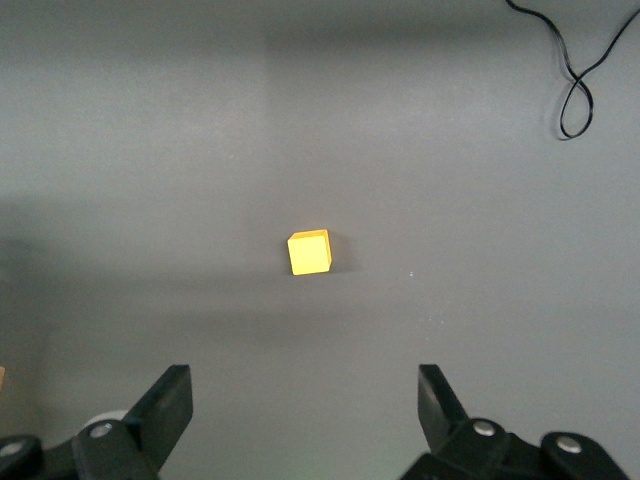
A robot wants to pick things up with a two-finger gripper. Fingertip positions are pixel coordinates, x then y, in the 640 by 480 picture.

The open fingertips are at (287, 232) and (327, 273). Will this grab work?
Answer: Yes

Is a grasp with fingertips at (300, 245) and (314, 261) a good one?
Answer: No

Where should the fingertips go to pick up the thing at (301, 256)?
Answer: [[287, 253], [336, 246]]

